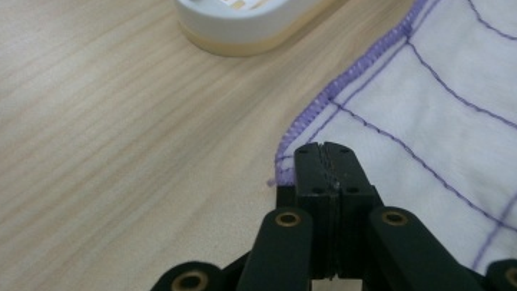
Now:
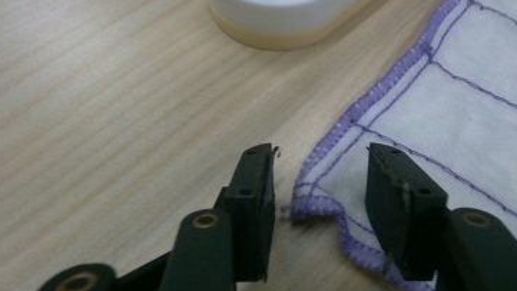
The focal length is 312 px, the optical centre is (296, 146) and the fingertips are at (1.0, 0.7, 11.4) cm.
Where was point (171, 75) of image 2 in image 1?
[147, 81]
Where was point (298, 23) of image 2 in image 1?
[256, 33]
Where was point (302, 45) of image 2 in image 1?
[261, 51]
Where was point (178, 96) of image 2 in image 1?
[154, 98]
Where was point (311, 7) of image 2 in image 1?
[267, 18]
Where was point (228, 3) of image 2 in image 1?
[195, 19]
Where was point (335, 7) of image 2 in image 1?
[289, 18]
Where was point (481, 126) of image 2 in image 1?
[435, 115]
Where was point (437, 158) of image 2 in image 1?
[401, 138]
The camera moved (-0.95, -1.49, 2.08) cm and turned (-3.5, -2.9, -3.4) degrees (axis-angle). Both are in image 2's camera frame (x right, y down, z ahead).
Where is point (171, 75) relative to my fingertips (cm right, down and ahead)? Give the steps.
Match in image 1: (147, 81)
Lens distortion: small
With the camera's turn undone = (147, 81) rotated by (3.5, 2.9, 3.4) degrees = (168, 54)
Shift in y = 54 - 75 = -21 px
Pixels from centre = 54 - 146 = -92 px
Depth = (focal length * move down - pixels from centre * move ahead) / shift = (312 * (-1.49) - (-92) * 2.08) / (-21) = (-464.88 - (-191.36)) / (-21) = -273.52 / (-21) = 13.0 cm
Right of the camera = (x - centre x) * depth / focal length = (171 - 296) * 13.0 / 312 = -5.2 cm
Down from the camera = (y - centre y) * depth / focal length = (75 - 146) * 13.0 / 312 = -3.0 cm
From the fingertips = (right, down, depth) - fingertips = (-5.2, -3.0, 13.0) - (1.0, 0.7, 11.4) = (-6.2, -3.7, 1.6) cm
Between the fingers? no
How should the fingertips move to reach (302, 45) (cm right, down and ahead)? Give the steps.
Match in image 1: (261, 51)
Lens distortion: small
With the camera's turn undone = (261, 51) rotated by (3.5, 2.9, 3.4) degrees = (283, 29)
Shift in x = 283 - 302 = -19 px
Pixels from centre = 283 - 296 = -13 px
Depth = (focal length * move right - pixels from centre * move ahead) / shift = (312 * (-0.95) - (-13) * 2.08) / (-19) = (-296.4 - (-27.04)) / (-19) = -269.36 / (-19) = 14.2 cm
Right of the camera = (x - centre x) * depth / focal length = (302 - 296) * 14.2 / 312 = 0.3 cm
Down from the camera = (y - centre y) * depth / focal length = (45 - 146) * 14.2 / 312 = -4.6 cm
From the fingertips = (right, down, depth) - fingertips = (0.3, -4.6, 14.2) - (1.0, 0.7, 11.4) = (-0.7, -5.3, 2.8) cm
Between the fingers? no
